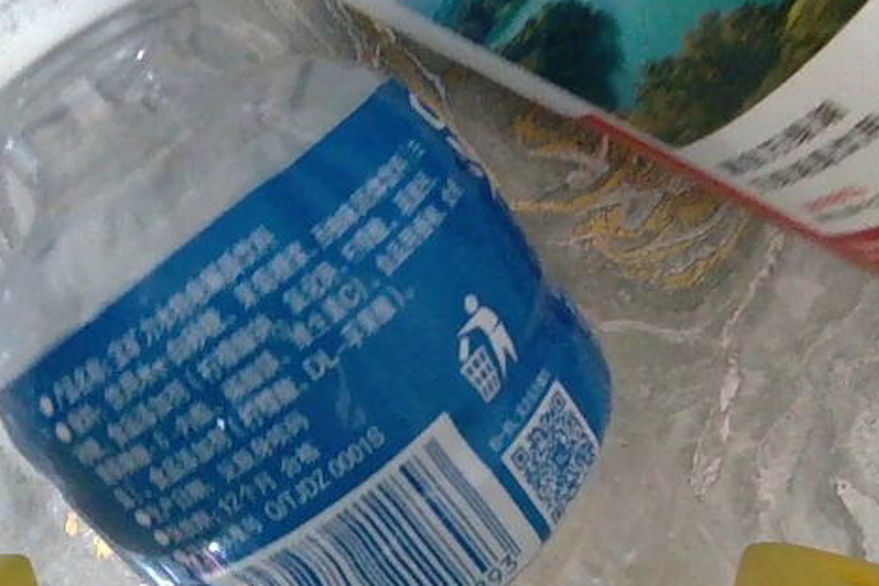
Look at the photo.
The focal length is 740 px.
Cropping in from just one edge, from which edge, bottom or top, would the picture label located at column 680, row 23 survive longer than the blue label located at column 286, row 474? bottom
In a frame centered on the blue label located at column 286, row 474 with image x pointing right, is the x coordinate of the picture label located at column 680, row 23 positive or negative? positive
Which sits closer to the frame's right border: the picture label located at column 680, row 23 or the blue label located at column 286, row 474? the picture label
